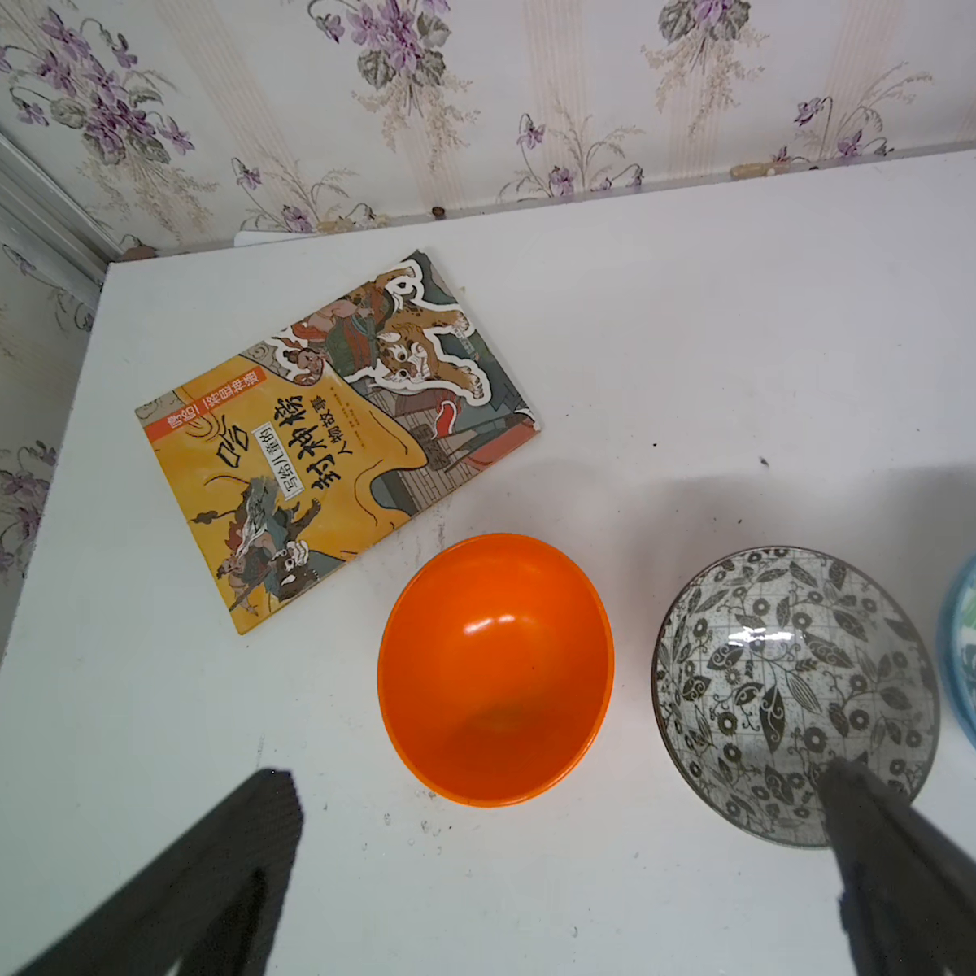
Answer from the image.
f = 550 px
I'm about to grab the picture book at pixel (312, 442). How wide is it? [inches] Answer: 9.1 inches
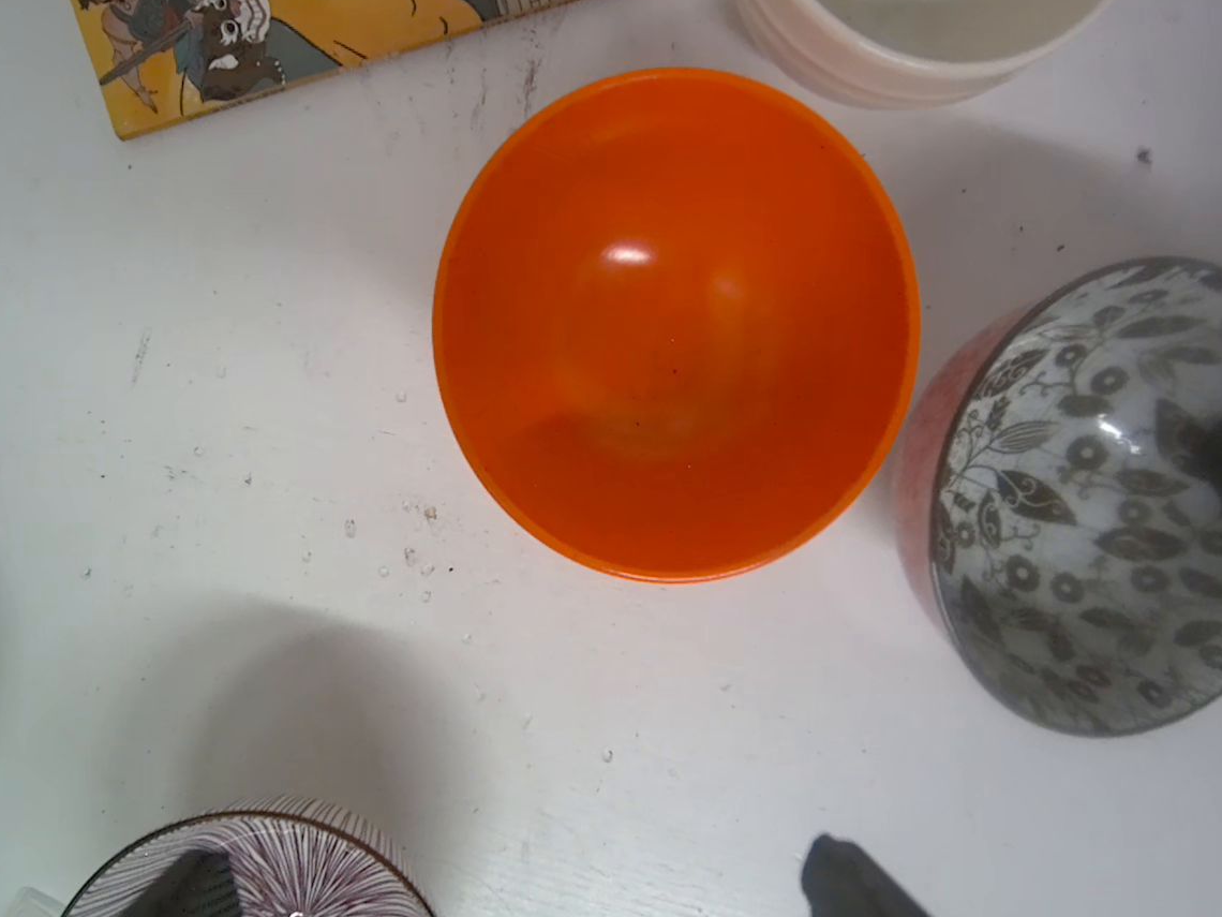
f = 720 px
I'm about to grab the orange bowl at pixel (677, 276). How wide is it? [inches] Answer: 4.4 inches
